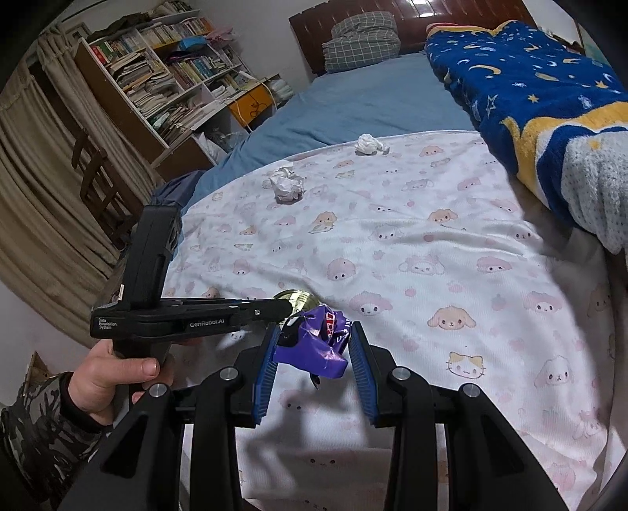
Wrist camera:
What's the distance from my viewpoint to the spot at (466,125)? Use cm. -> 30.3 cm
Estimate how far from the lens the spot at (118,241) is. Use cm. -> 100.5 cm
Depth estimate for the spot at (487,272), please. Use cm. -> 15.8 cm
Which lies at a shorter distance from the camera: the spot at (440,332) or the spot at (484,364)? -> the spot at (484,364)
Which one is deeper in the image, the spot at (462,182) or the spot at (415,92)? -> the spot at (415,92)
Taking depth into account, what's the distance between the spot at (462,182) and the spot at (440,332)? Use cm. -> 18.8 cm
